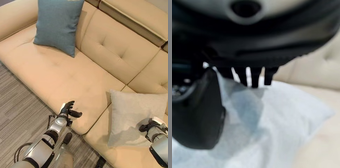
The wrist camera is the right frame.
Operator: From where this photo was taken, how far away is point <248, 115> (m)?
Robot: 0.159 meters
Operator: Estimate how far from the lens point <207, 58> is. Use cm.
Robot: 6.4 centimeters
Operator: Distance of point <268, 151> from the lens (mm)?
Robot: 150 millimeters
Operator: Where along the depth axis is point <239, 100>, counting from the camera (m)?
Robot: 0.151 meters
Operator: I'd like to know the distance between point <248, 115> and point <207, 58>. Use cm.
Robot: 11.6 centimeters
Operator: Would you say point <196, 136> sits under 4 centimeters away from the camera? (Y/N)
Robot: N
